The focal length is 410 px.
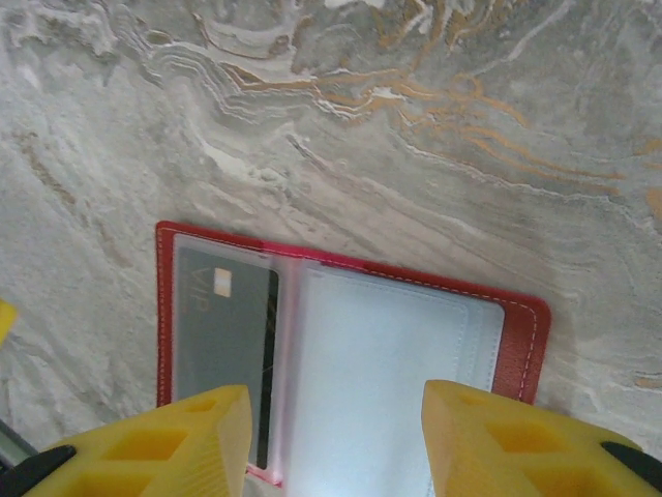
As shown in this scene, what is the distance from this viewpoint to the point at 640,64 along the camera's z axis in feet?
0.319

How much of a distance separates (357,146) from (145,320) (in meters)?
0.143

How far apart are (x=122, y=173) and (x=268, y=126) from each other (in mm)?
92

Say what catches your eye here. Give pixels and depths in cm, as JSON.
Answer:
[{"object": "open card holder", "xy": [522, 337], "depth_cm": 11.9}]

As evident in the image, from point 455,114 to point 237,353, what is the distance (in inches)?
5.06

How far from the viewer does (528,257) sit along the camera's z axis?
0.115 meters

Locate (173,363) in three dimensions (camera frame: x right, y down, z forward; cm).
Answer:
(-7.9, 5.7, 19.8)

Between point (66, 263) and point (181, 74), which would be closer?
point (181, 74)

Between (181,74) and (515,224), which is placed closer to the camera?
(515,224)

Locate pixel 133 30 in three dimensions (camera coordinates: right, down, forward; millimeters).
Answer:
(-89, -98, 180)

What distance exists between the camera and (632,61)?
0.098 m

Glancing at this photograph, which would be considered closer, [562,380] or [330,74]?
[562,380]

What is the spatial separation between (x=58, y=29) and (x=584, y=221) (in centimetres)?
25.4

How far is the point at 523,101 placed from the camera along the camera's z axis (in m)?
0.110

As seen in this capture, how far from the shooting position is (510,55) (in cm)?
11.0

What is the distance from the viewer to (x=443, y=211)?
0.125 m

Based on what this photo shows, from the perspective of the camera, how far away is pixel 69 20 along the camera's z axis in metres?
0.201

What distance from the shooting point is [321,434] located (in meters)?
0.161
